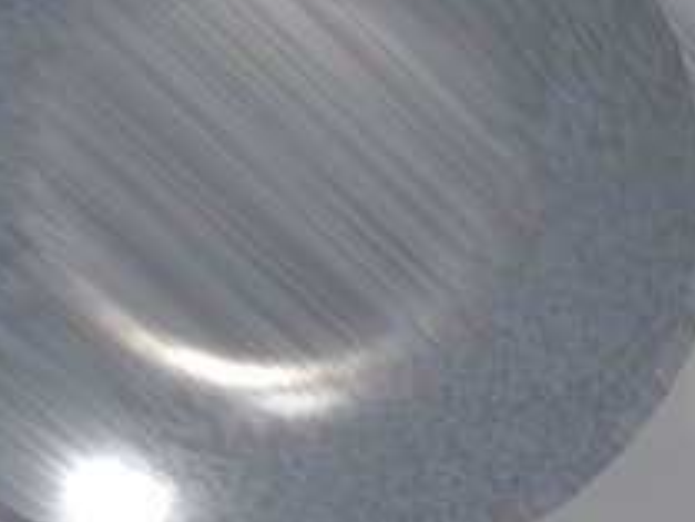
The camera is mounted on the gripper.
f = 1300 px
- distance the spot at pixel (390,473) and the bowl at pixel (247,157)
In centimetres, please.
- 4.6 cm
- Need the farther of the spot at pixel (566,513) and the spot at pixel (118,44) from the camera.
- the spot at pixel (566,513)
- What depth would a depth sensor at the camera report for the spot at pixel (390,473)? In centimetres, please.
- 17.5 cm
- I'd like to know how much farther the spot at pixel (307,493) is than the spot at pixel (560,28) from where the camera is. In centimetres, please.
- 2.6 cm
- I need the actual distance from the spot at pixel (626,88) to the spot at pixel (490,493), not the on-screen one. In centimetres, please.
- 5.6 cm
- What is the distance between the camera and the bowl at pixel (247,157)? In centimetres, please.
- 16.6 cm
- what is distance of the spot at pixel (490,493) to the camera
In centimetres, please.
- 16.9 cm
